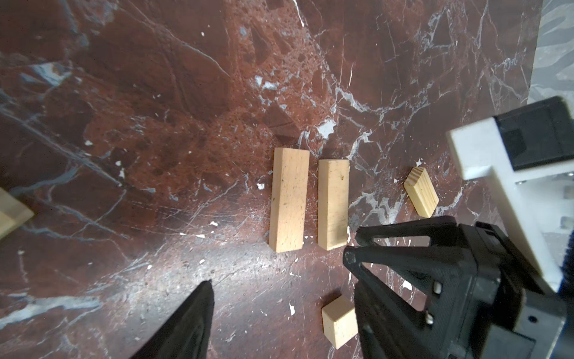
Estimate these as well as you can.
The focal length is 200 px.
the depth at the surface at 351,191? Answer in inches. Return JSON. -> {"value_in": 8}
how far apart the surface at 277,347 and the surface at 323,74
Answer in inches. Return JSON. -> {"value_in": 9}
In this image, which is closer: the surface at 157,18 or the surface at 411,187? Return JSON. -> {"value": "surface at 157,18"}
